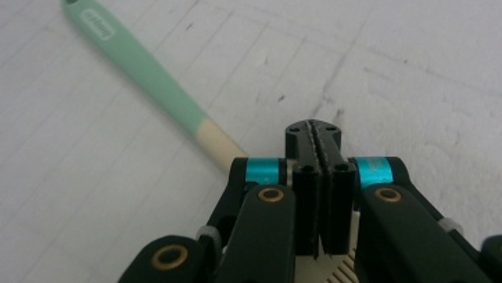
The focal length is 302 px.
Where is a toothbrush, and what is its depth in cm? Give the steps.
Position in the image: (140, 67)
Endpoints: (140, 88), (162, 66)
Size in the image = √((162 - 140)² + (88 - 66)²) = 31 px
Physical size ≈ 1.3 cm
Distance = focal length × physical size / size in the image = 302 × 1.3 / 31 = 12.7 cm
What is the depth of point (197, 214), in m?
0.105
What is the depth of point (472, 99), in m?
0.120
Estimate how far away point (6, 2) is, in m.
0.153
